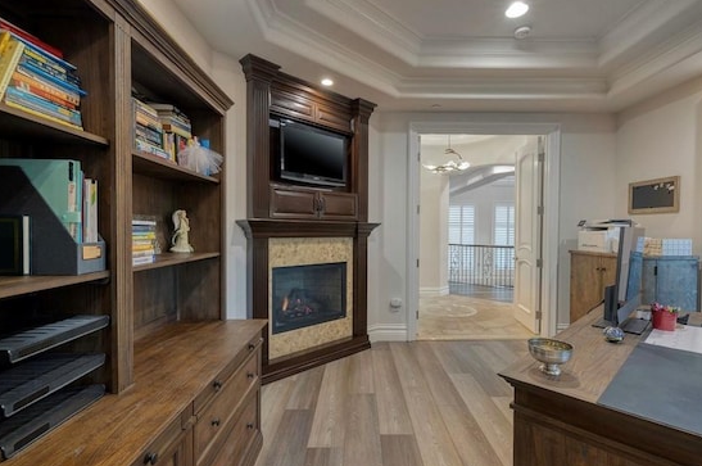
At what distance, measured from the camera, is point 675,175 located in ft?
10.2

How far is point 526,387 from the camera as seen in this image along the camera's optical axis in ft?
3.50

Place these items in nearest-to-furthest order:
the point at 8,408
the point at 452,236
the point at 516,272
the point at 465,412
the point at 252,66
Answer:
the point at 8,408 → the point at 465,412 → the point at 252,66 → the point at 516,272 → the point at 452,236

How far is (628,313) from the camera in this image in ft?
5.40

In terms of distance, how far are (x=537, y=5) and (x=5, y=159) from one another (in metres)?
3.35

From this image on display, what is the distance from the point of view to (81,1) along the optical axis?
1084 mm

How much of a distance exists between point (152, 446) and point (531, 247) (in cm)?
437

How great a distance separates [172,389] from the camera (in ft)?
3.93

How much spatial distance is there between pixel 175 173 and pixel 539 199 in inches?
155

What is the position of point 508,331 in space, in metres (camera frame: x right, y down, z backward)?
(2.04, 1.28, -4.20)

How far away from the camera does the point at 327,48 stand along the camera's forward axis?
9.32ft

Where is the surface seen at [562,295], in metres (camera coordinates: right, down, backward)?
(2.50, 0.75, -3.85)

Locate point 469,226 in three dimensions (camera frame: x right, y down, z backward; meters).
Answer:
(3.88, -0.19, -10.84)

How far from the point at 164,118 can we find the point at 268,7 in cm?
124

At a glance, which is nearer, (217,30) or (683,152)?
(217,30)

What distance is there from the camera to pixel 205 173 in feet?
6.23

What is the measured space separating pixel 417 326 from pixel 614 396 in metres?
3.31

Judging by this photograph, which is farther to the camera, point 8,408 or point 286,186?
point 286,186

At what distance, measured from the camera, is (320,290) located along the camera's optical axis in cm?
338

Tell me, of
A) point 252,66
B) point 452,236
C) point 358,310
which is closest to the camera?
point 252,66

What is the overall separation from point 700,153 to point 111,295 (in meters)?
4.37

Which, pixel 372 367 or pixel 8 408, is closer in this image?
pixel 8 408

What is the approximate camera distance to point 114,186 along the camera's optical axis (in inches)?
45.1
